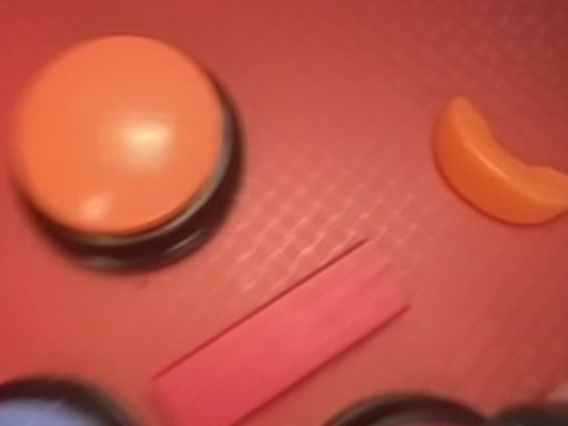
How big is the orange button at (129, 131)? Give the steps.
Real size ≈ 7.5 cm
Opposite edges: (44, 217), (197, 64)
Size in the image = √((197 - 44)² + (217 - 64)²) = 216 px
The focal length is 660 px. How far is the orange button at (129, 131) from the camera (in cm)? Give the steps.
Depth = focal length × real size / size in the image = 660 × 7.5 / 216 = 22.9 cm
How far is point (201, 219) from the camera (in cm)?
23.4
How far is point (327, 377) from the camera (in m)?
0.242
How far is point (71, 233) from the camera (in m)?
0.225
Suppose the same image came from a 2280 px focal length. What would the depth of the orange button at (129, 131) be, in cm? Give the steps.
Depth = focal length × real size / size in the image = 2280 × 7.5 / 216 = 79.2 cm
